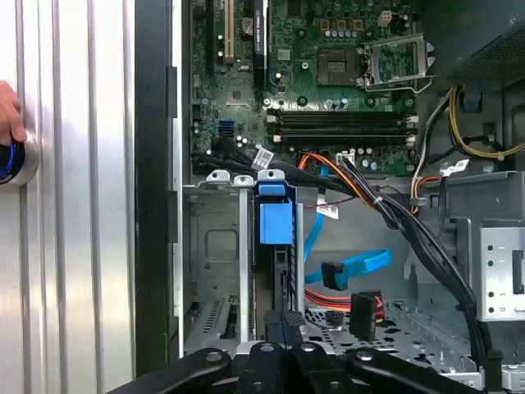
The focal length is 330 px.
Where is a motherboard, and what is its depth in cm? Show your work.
Position in the image: (328, 74)
Opposite edges: (192, 86), (415, 88)
Size in the image = √((415 − 192)² + (88 − 86)²) = 223 px
Real size ≈ 23.8 cm
Distance from the camera = focal length × real size / size in the image = 330 × 23.8 / 223 = 35.2 cm
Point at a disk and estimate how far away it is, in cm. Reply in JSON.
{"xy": [275, 238], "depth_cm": 20.9}
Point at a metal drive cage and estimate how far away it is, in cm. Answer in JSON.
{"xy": [215, 247], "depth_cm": 36.3}
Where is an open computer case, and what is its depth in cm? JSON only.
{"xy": [157, 206], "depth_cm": 19.2}
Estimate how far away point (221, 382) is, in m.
0.101
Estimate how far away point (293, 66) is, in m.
0.354
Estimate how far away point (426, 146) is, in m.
0.354
